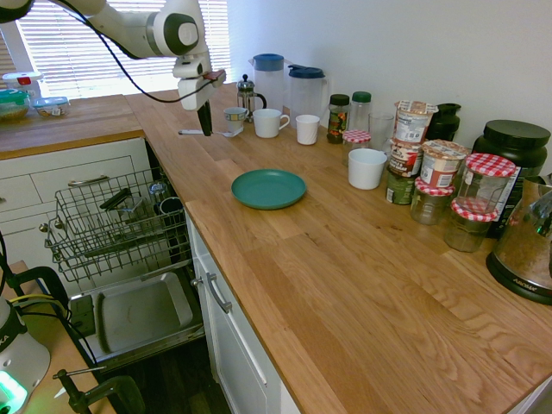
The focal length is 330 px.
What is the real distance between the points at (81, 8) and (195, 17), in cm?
29.5
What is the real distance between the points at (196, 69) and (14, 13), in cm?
43.0
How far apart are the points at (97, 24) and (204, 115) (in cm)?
32.2
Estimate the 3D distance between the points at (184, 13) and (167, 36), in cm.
8.1
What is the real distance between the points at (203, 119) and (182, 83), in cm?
13.8
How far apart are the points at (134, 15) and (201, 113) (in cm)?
27.1
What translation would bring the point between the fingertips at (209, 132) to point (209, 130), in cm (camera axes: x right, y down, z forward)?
0.3, -0.1, -1.6
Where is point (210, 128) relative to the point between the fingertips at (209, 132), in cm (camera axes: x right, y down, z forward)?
0.8, -0.6, -1.6
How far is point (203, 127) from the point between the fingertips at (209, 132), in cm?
2.7
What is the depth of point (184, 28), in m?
0.73
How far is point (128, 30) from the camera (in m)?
0.74
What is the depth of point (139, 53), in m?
0.77
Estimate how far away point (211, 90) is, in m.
0.95
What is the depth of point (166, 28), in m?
0.71
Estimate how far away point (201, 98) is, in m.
0.87
